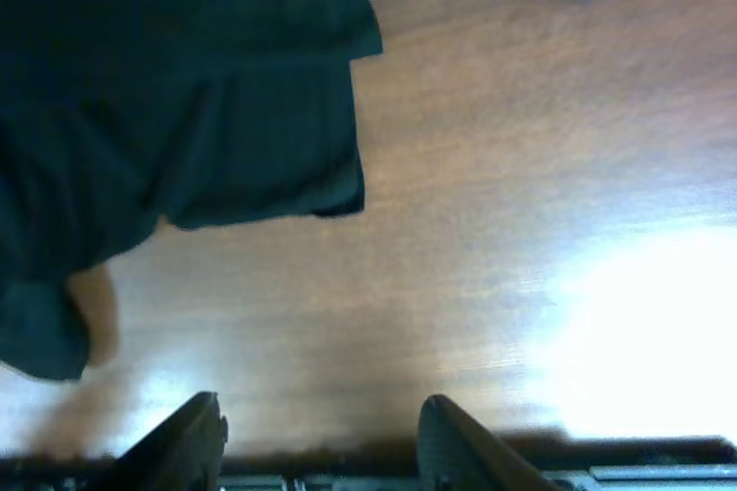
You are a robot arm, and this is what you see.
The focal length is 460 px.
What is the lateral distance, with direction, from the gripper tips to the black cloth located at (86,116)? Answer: left by 0.190 m
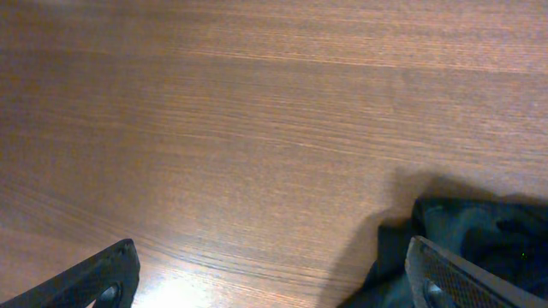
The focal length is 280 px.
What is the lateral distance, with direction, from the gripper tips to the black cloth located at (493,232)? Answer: right by 0.223 m
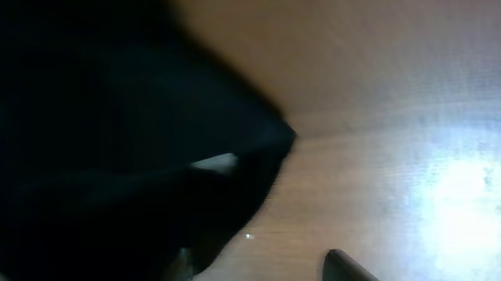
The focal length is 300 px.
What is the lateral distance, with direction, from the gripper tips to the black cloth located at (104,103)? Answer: left by 0.100 m
